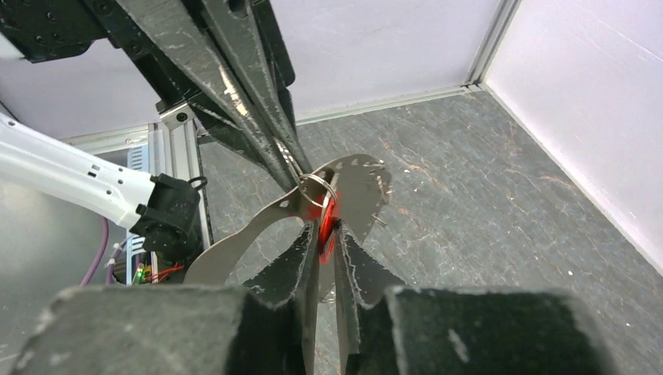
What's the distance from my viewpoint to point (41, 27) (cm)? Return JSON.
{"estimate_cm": 21.1}
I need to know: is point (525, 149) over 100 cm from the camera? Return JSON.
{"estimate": false}
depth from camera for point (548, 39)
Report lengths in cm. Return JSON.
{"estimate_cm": 69.1}
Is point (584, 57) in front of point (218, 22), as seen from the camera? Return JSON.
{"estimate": false}
